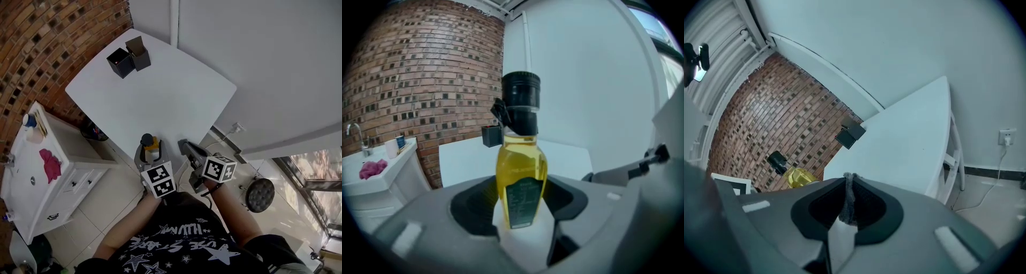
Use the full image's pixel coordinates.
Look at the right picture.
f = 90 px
1. the depth at the bottle at pixel (797, 176)?
(1) 5.2cm
(2) 14.0cm
(3) 8.5cm
2
2. Relative to the camera, is the thin grey cloth at pixel (848, 198) farther off than the spot at (883, 151)?
(1) No
(2) Yes
1
3. Range to the spot at (884, 101)?
(1) 51.1cm
(2) 100.3cm
1
4. Is the spot at (891, 72) at a shallower depth than the spot at (852, 124)?
(1) Yes
(2) No
1
5. More than 37cm between the camera and the spot at (828, 137)?
(1) Yes
(2) No
1
6. I need the actual distance from the bottle at pixel (797, 176) to the thin grey cloth at pixel (848, 198), not the on-screen one.
(1) 11.0cm
(2) 7.5cm
1
